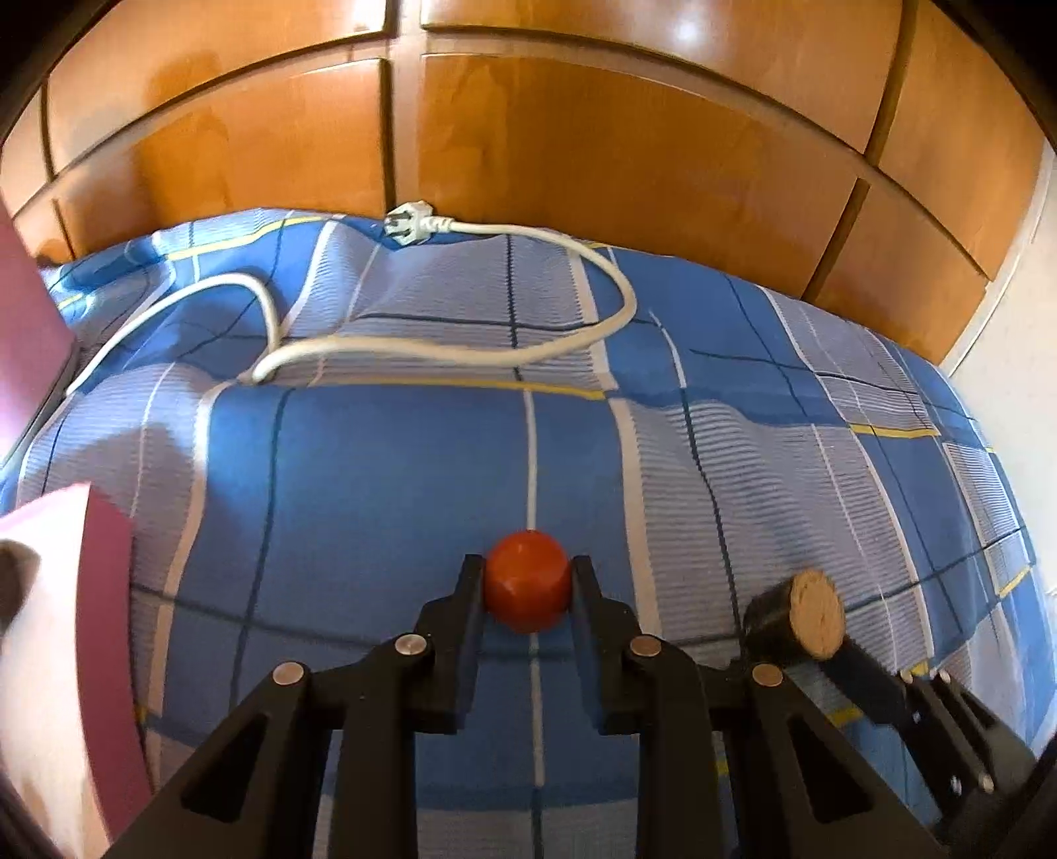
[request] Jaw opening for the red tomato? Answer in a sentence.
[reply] That'd be about 24 mm.
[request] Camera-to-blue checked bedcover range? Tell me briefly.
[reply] Close to 170 mm.
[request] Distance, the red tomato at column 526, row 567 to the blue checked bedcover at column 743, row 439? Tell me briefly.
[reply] Looks like 126 mm.
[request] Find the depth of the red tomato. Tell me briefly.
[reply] Roughly 106 mm.
